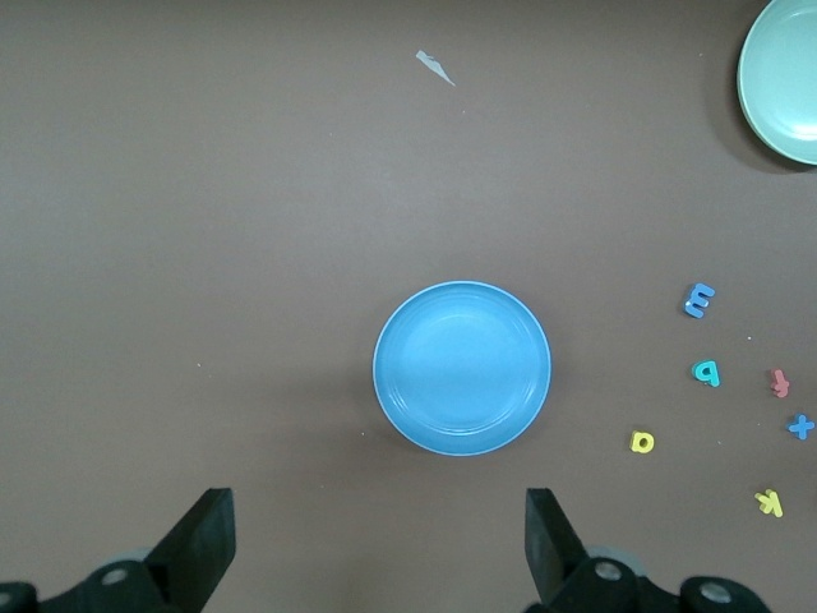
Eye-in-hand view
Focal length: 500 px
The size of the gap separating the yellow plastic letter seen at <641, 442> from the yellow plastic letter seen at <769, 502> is 5.6 inches.
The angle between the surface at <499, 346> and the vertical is 87°.
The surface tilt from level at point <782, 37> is 3°.
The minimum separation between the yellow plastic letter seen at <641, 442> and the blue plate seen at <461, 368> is 4.8 inches.
